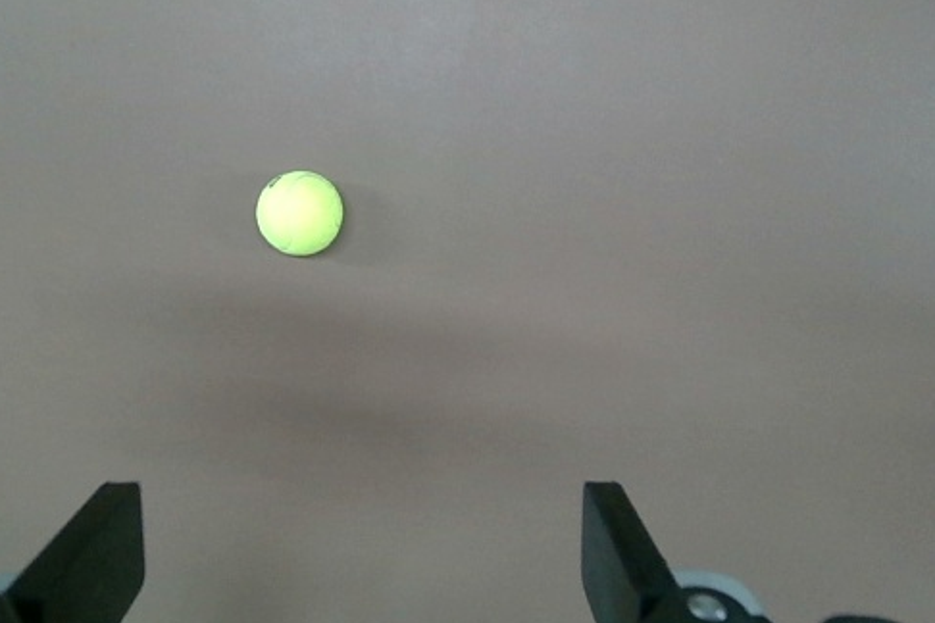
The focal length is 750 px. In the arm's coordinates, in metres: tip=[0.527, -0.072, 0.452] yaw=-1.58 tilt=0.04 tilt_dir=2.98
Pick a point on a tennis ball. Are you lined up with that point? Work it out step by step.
Tennis ball: at (301, 202)
Where the gripper would land: (403, 215)
Offset right in the picture ≈ -0.075 m
Offset up in the picture ≈ 0.017 m
Picture right, in the arm's axes = (cos(yaw), sin(yaw)) = (cos(-1.58), sin(-1.58)) = (-0.009, -1.000)
Picture up, in the arm's axes = (-sin(yaw), cos(yaw)) = (1.000, -0.009)
Move = offset right × picture right + offset up × picture up = -0.075 × (-0.009, -1.000) + 0.017 × (1.000, -0.009) = (0.018, 0.075) m
Goal = tip + move = (0.527, -0.072) + (0.018, 0.075) = (0.545, 0.003) m
Distance to move = √(0.018² + 0.075²) = 0.077 m
Lined up (within 0.02 m)? 0.077 ≥ 0.02, so no
